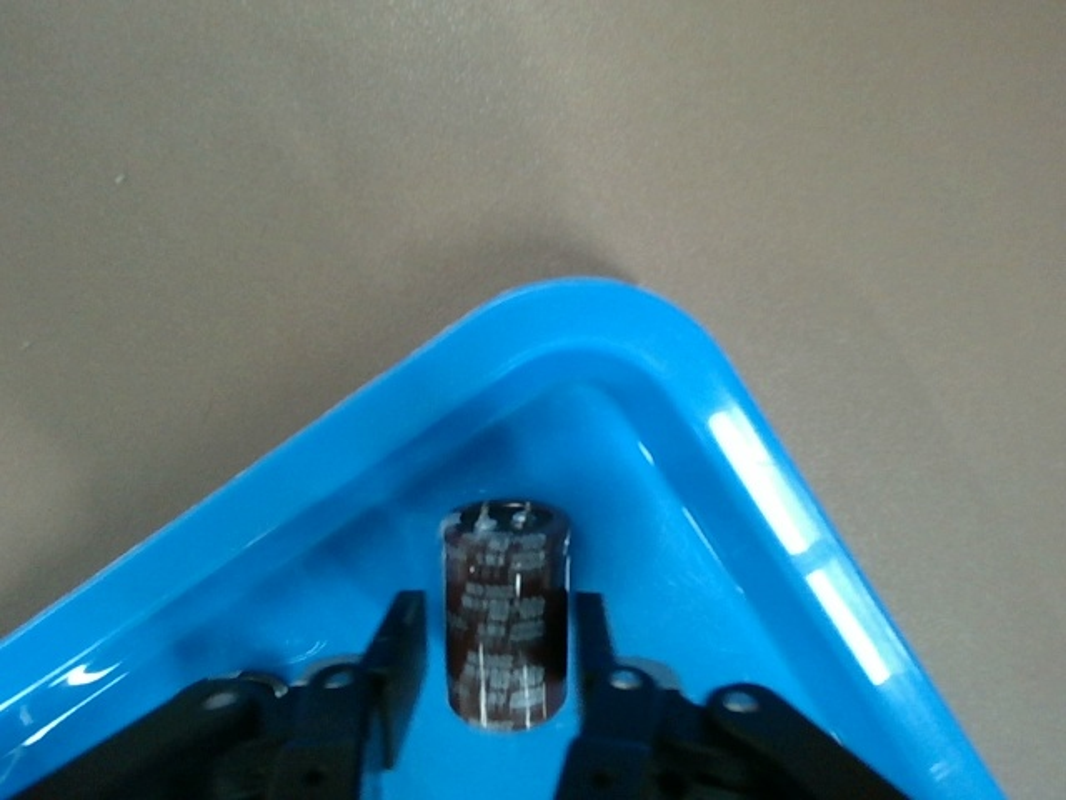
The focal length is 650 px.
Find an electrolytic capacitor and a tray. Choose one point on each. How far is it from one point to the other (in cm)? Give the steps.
Electrolytic capacitor: at (505, 545), depth ≈ 12.3 cm
Tray: at (575, 395), depth ≈ 15.7 cm
Gap across the image ≈ 3.3 cm
Depth gap = 15.7 - 12.3 = 3.4 cm
Straight-line distance = sqrt(gap across the image^2 + depth gap^2) = sqrt(3.3^2 + 3.4^2) = 4.7 cm
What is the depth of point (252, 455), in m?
0.167
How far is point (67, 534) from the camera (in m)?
0.172
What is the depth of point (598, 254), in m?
0.158
